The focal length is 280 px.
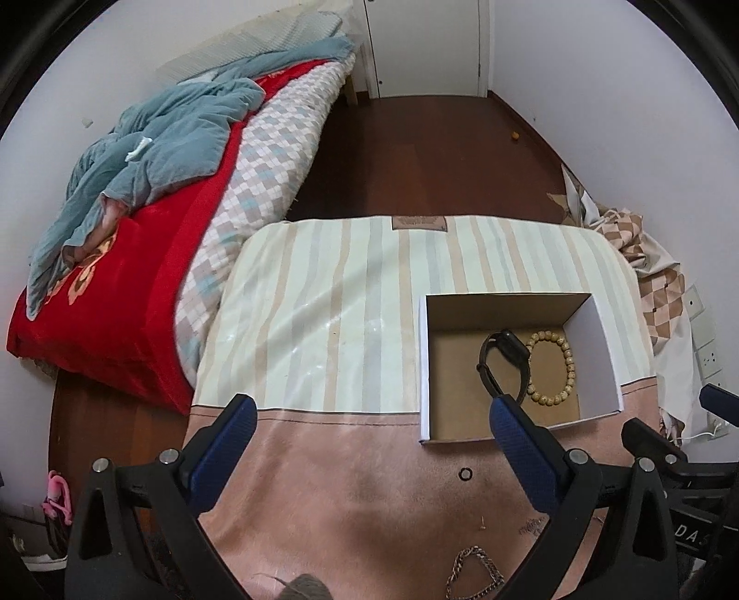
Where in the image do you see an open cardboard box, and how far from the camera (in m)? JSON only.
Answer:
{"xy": [596, 351], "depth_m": 0.210}

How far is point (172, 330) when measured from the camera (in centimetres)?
30.4

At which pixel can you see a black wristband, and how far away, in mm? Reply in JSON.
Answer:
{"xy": [503, 364], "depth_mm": 268}

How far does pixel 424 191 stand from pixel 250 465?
1129mm

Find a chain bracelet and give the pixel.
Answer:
(474, 572)

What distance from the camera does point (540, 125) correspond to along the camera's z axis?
3.696 feet

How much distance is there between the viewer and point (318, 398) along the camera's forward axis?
0.276 metres

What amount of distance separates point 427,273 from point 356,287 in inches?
3.39

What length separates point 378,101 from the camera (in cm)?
168.6

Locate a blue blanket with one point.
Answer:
(138, 184)

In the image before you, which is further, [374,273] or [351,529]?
[374,273]

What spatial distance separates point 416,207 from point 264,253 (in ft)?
2.651

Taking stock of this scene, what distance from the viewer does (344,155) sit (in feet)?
4.256

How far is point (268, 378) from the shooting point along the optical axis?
29.0 centimetres

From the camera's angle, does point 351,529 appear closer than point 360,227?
Yes

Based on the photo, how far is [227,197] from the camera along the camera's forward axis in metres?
0.436

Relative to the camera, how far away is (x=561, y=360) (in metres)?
0.259

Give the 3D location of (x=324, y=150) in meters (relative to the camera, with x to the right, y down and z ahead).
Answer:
(-0.255, -0.890, 1.350)

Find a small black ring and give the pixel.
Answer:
(464, 473)

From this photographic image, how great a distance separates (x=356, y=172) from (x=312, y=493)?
1.278 m

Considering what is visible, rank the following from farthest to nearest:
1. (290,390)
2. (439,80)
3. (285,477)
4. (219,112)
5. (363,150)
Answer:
(439,80)
(363,150)
(219,112)
(290,390)
(285,477)

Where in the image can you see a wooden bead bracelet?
(552,369)

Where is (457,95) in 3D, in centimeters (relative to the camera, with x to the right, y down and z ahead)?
(67.4, -172.4, 167.6)
